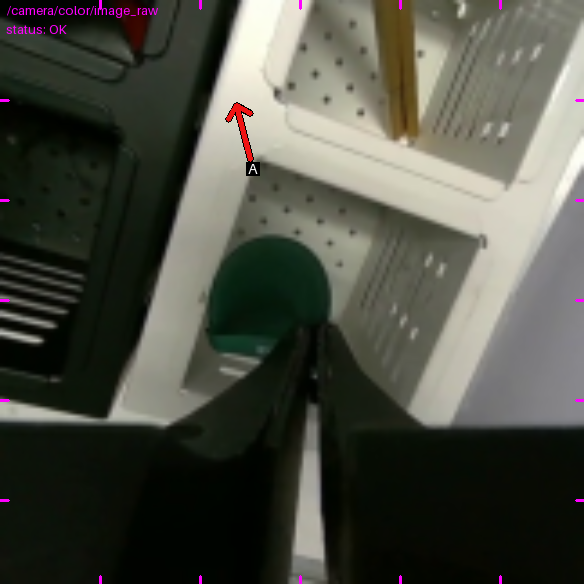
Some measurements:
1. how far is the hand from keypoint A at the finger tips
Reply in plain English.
Distance is 65 millimeters.
